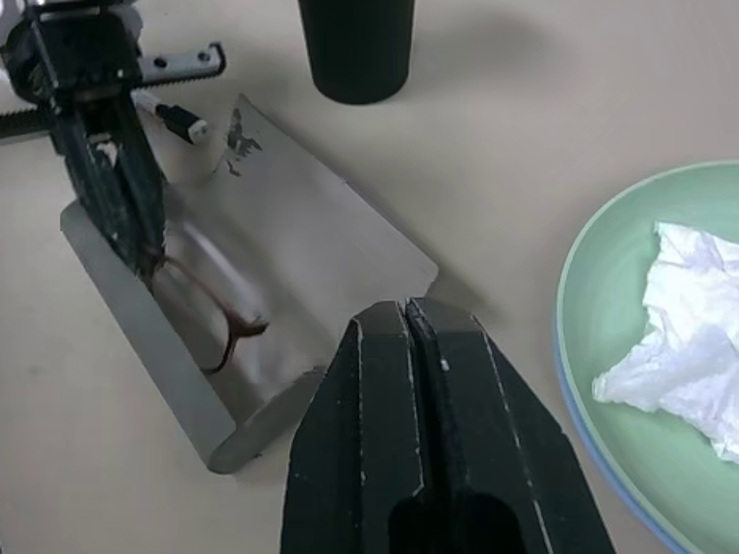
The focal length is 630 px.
> What depth would a depth sensor at the camera report for the mint green plate at (624, 241)? Roughly is fine. Write numbers in words.
twenty-eight centimetres
> Work out whether the open grey case at (293, 249) or the black-ended marker at (173, 117) is the more distant one.
the black-ended marker
> Which is the closer of the two, the spot at (322, 515) or the crumpled white tissue at (735, 336)?
the spot at (322, 515)
